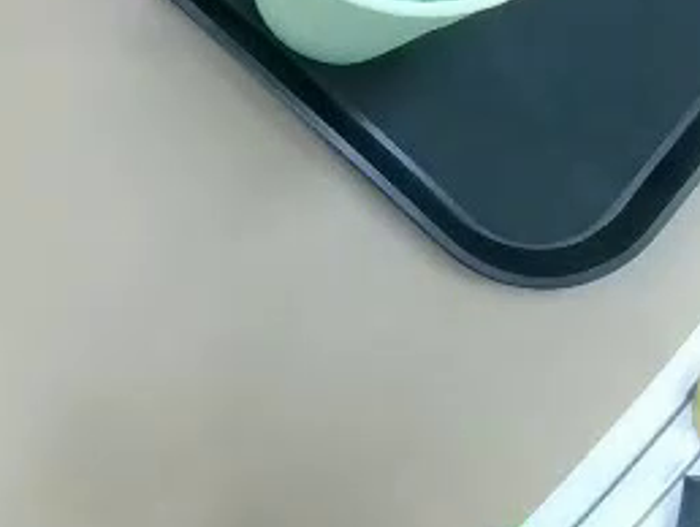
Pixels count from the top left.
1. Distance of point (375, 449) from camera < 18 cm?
No
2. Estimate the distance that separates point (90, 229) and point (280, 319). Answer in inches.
3.0 in
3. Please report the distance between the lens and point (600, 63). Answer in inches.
14.3 in
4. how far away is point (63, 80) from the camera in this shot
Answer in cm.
33.8 cm
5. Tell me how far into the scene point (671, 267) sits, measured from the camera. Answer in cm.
37.5 cm
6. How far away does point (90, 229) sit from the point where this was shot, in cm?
34.5 cm
